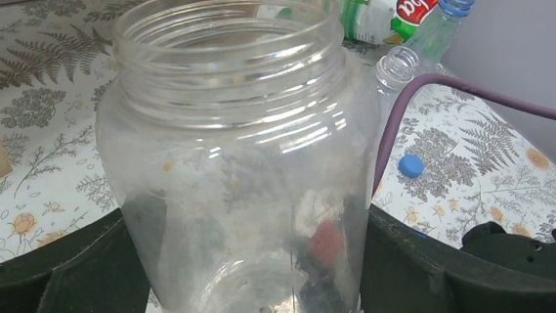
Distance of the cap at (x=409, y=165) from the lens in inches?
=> About 20.3 inches
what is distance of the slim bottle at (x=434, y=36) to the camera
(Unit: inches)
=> About 16.0 inches
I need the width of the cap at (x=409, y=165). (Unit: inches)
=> About 1.3 inches
